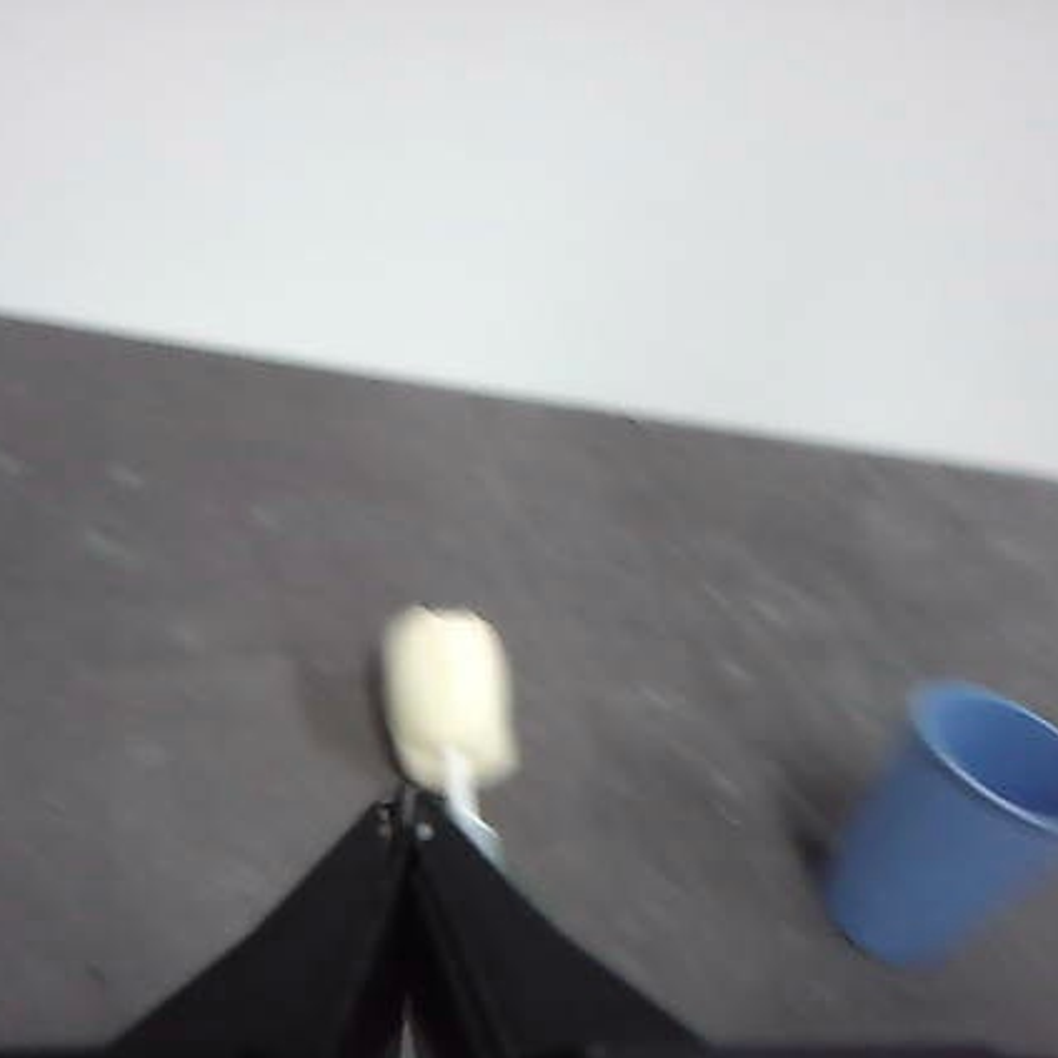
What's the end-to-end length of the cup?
~0.122 m
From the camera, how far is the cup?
~0.434 m
